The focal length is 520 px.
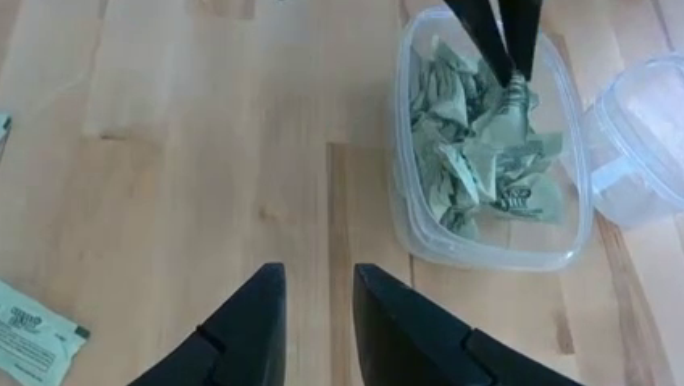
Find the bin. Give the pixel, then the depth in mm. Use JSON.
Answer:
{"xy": [413, 213], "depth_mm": 250}

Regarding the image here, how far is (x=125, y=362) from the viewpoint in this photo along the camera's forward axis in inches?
8.63

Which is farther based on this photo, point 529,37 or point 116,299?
point 529,37

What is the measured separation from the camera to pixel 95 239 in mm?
237

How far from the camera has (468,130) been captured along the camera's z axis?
0.293 m

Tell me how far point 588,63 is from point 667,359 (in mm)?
198

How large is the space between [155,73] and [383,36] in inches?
5.74

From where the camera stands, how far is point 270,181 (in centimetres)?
27.7

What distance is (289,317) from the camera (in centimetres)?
24.9

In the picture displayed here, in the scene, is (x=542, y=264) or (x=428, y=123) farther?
(x=428, y=123)

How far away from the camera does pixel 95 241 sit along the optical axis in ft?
0.777

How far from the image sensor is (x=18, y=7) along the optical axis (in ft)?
0.910

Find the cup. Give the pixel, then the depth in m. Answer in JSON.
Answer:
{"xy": [671, 133], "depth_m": 0.377}

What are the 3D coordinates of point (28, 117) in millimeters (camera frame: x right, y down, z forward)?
(-160, -39, 253)

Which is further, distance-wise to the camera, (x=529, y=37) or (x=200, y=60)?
(x=200, y=60)

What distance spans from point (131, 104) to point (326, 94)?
0.111m

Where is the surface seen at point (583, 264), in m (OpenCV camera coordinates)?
(0.134, 0.040, 0.312)

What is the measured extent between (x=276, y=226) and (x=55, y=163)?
11.4 cm

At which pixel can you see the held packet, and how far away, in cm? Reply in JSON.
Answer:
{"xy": [513, 109], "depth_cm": 28.9}

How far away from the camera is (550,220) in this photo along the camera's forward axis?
27.4cm
